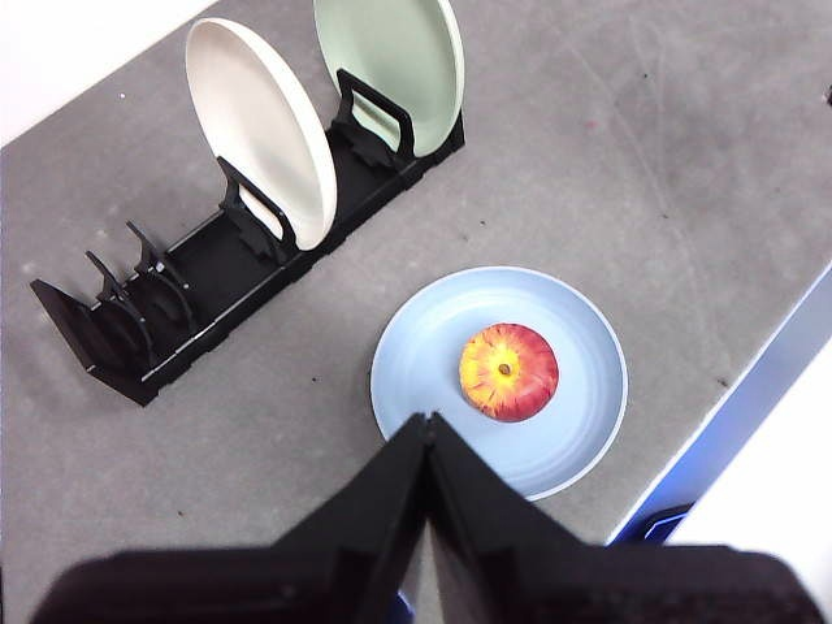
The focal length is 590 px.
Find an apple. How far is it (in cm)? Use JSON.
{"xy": [507, 371], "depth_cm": 46.0}
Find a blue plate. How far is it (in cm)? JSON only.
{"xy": [416, 376], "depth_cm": 49.2}
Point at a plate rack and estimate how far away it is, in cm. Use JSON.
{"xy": [208, 273], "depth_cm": 57.0}
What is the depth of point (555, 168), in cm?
58.1
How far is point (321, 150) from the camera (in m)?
0.440
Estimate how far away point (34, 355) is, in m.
0.560
